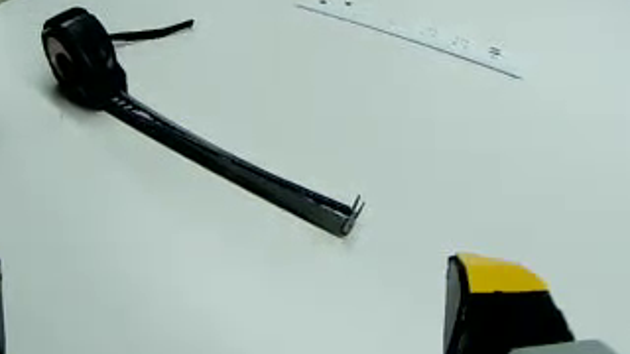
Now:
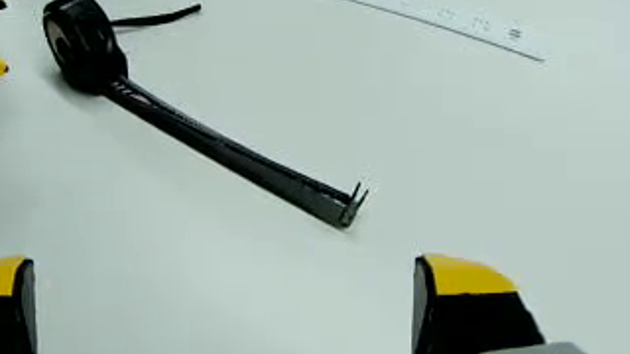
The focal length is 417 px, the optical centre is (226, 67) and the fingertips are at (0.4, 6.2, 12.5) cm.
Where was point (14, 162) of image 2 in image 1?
[12, 173]
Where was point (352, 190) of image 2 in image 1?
[352, 202]
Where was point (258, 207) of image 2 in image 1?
[260, 220]
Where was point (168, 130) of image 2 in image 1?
[171, 146]
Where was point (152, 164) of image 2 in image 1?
[155, 178]
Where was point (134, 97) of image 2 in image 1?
[136, 113]
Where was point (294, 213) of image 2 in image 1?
[296, 225]
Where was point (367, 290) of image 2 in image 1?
[364, 302]
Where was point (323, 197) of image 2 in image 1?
[325, 209]
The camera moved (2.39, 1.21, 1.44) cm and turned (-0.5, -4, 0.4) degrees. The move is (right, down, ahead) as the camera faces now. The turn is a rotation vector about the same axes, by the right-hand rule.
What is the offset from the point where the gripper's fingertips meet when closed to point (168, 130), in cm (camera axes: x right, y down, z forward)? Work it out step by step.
In image 1: (171, 146)
Lens distortion: small
With the camera's turn undone = (171, 146) rotated by (0.5, 4, -0.4) degrees = (201, 142)
Disparity in x = 201 - 168 = 33 px
Pixels from centre = 201 - 226 = -25 px
Depth = (focal length × move right - pixels from centre × move ahead) / disparity = (417 × 2.39 - (-25) × 1.44) / 33 = (996.63 - (-36)) / 33 = 1032.63 / 33 = 31.3 cm
Right of the camera ≈ -4.5 cm
Down from the camera ≈ 4.8 cm
From the fingertips = (right, down, depth) - fingertips = (-4.5, 4.8, 31.3) - (0.4, 6.2, 12.5) = (-4.9, -1.4, 18.8) cm
Between the fingers? no
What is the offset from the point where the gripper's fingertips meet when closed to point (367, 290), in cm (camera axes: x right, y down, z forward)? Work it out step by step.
In image 1: (364, 302)
Lens distortion: too large to triangulate
Depth ≈ 19.0 cm
Right of the camera ≈ 7.4 cm
Down from the camera ≈ 11.8 cm
From the fingertips = (right, down, depth) - fingertips = (7.4, 11.8, 19.0) - (0.4, 6.2, 12.5) = (7.0, 5.6, 6.5) cm
Between the fingers? no
